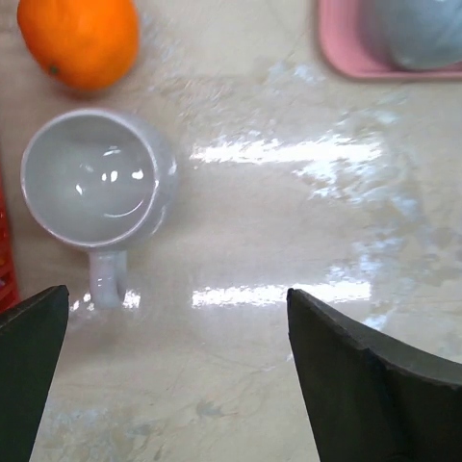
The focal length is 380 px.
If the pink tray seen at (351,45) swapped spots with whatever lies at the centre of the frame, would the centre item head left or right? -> Right.
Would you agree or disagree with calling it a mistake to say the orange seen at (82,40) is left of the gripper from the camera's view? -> Disagree.
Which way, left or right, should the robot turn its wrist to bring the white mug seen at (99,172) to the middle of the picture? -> Left.
